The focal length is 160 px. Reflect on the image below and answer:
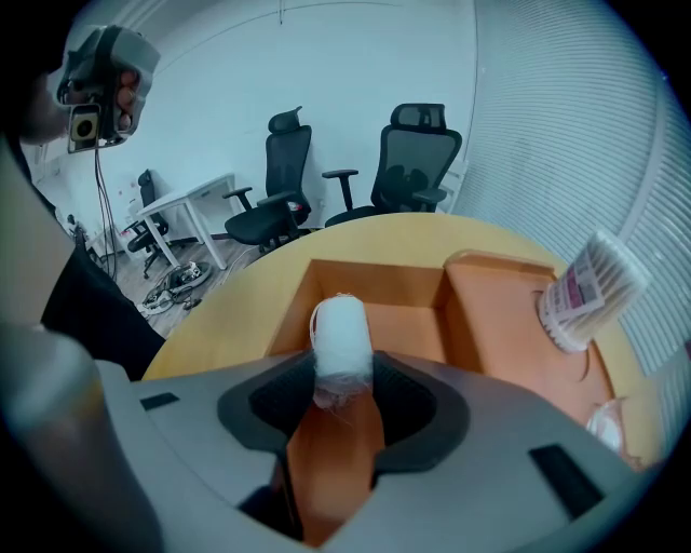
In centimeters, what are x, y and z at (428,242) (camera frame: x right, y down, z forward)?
(14.9, -5.3, 27.7)

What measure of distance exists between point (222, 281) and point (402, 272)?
1.549m

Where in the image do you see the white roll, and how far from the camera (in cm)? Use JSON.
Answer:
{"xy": [341, 331], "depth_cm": 10.5}

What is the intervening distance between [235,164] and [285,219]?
947mm

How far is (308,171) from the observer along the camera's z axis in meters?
1.260

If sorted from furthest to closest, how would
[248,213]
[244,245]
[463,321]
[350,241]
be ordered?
[244,245] → [248,213] → [350,241] → [463,321]

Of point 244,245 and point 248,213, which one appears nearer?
point 248,213

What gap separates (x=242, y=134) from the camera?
3.325ft

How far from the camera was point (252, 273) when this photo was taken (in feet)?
0.700

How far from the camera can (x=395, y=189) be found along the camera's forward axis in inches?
38.32

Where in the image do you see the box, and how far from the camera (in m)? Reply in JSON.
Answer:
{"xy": [371, 282], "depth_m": 0.154}

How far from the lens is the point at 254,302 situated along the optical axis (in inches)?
7.04

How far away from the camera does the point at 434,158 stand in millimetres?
732

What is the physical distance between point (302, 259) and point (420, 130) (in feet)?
3.487

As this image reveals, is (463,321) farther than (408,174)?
No

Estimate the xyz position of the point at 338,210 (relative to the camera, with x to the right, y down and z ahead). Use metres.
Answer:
(-0.077, -0.587, 1.499)

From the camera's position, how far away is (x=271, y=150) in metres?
1.025

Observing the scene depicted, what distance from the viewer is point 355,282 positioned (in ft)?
0.513

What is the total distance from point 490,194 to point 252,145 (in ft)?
6.021
